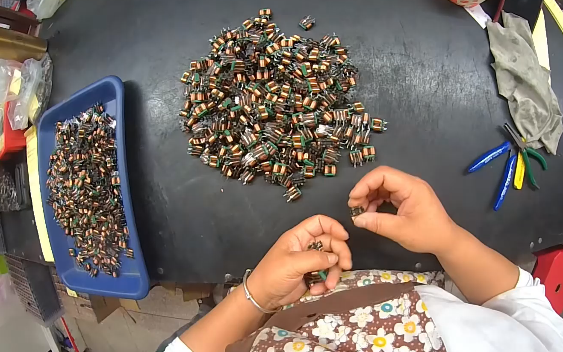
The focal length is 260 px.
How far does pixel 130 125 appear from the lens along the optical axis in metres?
0.344

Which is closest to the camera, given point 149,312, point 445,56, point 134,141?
point 445,56

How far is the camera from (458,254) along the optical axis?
22.4 cm

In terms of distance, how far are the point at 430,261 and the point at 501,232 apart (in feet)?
0.427

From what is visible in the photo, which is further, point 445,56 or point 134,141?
point 134,141

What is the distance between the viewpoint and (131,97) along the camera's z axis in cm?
34.0

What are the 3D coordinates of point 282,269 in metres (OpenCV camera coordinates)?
(0.001, 0.092, 0.246)

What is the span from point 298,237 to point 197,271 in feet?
0.556

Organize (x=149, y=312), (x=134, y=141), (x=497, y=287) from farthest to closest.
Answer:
(x=149, y=312) > (x=134, y=141) > (x=497, y=287)

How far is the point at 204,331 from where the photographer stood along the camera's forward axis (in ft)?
0.860

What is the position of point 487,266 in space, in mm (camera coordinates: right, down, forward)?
(236, 98, 219)

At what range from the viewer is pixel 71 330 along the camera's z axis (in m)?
1.184

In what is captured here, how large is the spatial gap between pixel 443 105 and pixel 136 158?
43.4cm

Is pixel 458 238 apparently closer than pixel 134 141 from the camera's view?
Yes

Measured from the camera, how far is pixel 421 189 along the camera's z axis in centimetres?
22.5

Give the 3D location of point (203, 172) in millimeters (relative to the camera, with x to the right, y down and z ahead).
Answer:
(-103, -6, 335)

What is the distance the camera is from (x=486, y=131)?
28.1 cm

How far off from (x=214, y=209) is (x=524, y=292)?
41.7cm

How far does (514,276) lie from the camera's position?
21.1 cm

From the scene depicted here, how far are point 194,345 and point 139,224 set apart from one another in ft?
0.645

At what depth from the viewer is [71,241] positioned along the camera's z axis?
0.358m

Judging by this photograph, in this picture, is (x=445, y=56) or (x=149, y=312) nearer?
(x=445, y=56)

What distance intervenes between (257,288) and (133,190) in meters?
0.237
